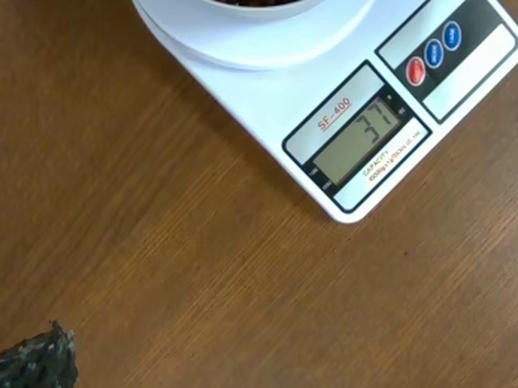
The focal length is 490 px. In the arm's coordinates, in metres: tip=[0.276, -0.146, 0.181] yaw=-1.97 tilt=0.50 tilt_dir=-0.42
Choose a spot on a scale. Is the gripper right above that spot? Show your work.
Scale: pixel (348, 81)
Where the gripper would land: (301, 264)
Gap right in the image ≈ 0.025 m
Gap up in the image ≈ 0.103 m
Image right, in the arm's axes = (cos(yaw), sin(yaw)) = (cos(-1.97), sin(-1.97)) = (-0.389, -0.921)
Image up, in the arm's axes = (-sin(yaw), cos(yaw)) = (0.921, -0.389)
Move = gap right · image right + gap up · image up = 0.025 · (-0.389, -0.921) + 0.103 · (0.921, -0.389) = (0.085, -0.063) m
New position = tip + move = (0.276, -0.146) + (0.085, -0.063) = (0.361, -0.209) m
Length of the move = √(0.085² + (-0.063)²) = 0.106 m
Lined up (within 0.02 m)? 0.106 ≥ 0.02, so no
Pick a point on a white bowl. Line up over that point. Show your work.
White bowl: pixel (288, 11)
Where the gripper would land: (301, 264)
Gap right in the image ≈ -0.007 m
Gap up in the image ≈ 0.119 m
Image right, in the arm's axes = (cos(yaw), sin(yaw)) = (cos(-1.97), sin(-1.97)) = (-0.389, -0.921)
Image up, in the arm's axes = (-sin(yaw), cos(yaw)) = (0.921, -0.389)
Move = gap right · image right + gap up · image up = -0.007 · (-0.389, -0.921) + 0.119 · (0.921, -0.389) = (0.112, -0.040) m
New position = tip + move = (0.276, -0.146) + (0.112, -0.040) = (0.388, -0.186) m
Length of the move = √(0.112² + (-0.040)²) = 0.119 m
Lined up before moving (within 0.02 m)? 0.119 ≥ 0.02, so no
